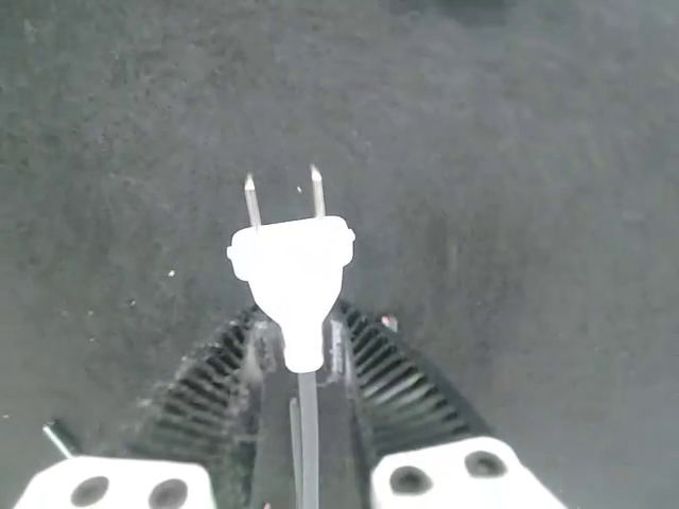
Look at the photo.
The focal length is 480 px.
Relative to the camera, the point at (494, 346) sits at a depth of 15 centimeters.
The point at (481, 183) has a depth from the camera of 13 centimeters.
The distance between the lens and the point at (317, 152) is 12 centimeters.
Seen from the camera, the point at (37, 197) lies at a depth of 13 centimeters.
